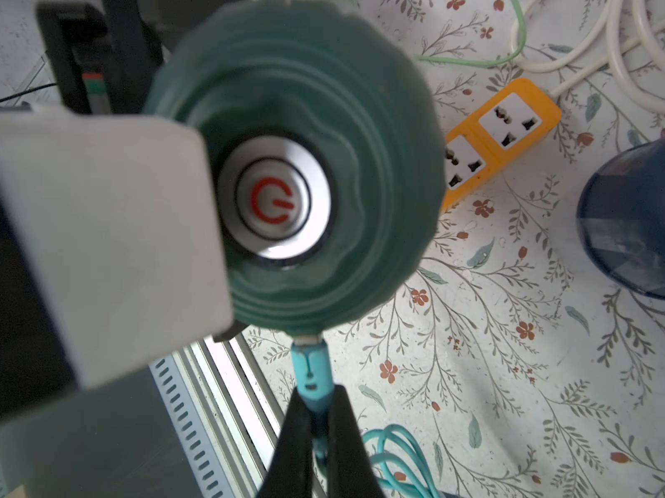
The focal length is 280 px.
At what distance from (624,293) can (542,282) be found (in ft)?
0.182

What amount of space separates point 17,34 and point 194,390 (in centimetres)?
61.1

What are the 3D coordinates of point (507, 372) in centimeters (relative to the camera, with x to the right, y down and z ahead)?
(15.1, 10.0, 25.2)

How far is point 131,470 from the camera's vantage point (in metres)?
0.349

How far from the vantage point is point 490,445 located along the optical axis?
0.252 metres

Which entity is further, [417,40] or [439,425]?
[417,40]

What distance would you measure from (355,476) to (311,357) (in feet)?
0.086

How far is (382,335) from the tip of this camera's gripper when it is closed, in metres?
0.195

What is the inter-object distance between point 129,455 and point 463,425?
403 mm

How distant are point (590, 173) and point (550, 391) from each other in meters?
0.175

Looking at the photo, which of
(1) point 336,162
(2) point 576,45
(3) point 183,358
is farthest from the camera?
(3) point 183,358

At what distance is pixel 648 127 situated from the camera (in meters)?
0.237

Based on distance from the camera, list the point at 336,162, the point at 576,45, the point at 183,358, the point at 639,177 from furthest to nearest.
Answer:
the point at 183,358 → the point at 576,45 → the point at 639,177 → the point at 336,162

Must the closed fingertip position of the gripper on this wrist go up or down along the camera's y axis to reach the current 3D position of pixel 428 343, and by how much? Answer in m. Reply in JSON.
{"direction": "down", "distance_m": 0.034}

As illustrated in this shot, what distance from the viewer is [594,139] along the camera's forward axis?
24.6cm

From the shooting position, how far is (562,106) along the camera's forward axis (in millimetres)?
253

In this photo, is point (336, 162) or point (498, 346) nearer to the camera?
point (336, 162)

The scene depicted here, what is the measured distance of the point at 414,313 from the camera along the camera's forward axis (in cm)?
27.4

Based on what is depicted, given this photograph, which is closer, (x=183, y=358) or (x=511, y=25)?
(x=511, y=25)

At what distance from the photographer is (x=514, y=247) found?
25.6cm

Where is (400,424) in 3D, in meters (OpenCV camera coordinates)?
(0.064, 0.156, 0.271)

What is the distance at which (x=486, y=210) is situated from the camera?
0.264 metres

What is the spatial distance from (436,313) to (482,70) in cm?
22.1

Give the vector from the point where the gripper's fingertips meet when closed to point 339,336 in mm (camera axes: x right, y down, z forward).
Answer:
(11, 36, 196)

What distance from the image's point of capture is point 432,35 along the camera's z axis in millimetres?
287

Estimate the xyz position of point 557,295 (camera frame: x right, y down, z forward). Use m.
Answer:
(0.190, 0.037, 0.246)

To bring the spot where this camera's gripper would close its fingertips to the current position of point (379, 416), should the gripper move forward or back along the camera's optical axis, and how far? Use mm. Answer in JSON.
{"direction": "forward", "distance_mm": 181}
